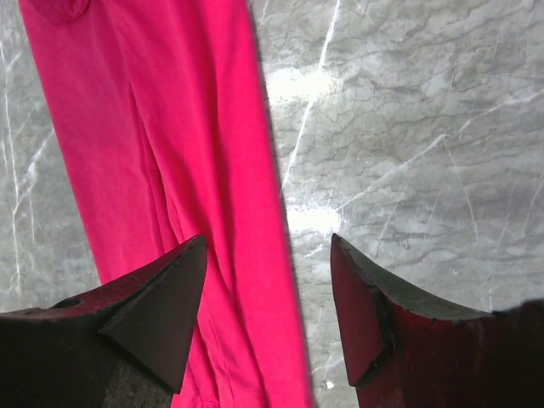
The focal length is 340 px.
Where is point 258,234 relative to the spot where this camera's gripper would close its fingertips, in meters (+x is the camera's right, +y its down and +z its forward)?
(-0.010, 0.005, 0.101)

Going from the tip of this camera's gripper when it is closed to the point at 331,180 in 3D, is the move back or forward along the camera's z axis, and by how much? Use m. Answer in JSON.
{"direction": "forward", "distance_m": 0.077}

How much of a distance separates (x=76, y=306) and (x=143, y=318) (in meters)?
0.015

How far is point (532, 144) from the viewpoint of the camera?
0.597ft

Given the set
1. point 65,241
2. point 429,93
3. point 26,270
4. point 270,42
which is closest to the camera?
point 429,93

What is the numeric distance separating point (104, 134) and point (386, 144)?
22.1 cm

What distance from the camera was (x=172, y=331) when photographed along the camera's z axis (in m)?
0.102

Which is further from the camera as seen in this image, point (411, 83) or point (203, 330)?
point (203, 330)

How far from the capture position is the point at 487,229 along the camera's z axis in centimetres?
20.0

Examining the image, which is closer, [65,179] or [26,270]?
[65,179]

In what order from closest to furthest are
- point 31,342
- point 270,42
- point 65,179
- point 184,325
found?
point 31,342 → point 184,325 → point 270,42 → point 65,179

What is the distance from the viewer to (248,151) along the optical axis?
0.774 feet

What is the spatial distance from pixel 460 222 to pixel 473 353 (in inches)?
7.16

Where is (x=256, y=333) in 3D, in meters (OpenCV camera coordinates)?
(-0.019, 0.108, 0.275)

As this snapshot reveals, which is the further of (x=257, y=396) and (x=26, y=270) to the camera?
(x=26, y=270)

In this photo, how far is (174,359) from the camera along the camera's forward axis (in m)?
0.104

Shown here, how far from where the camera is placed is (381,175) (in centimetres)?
21.4

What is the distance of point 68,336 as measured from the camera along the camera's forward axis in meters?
0.053

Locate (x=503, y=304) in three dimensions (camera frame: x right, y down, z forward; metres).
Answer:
(0.141, 0.064, 0.207)

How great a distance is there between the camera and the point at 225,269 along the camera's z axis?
0.261 meters

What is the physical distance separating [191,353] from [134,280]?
23.7 cm

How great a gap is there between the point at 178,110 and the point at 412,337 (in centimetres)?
22.5

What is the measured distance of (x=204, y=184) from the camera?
0.250 m

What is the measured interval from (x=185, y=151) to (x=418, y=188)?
163 mm

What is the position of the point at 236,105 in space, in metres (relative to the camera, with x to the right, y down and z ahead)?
(-0.029, -0.066, 0.230)

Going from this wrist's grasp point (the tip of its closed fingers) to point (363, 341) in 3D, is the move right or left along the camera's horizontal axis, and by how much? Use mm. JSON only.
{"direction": "right", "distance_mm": 28}

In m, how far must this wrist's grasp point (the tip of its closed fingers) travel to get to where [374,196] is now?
0.100
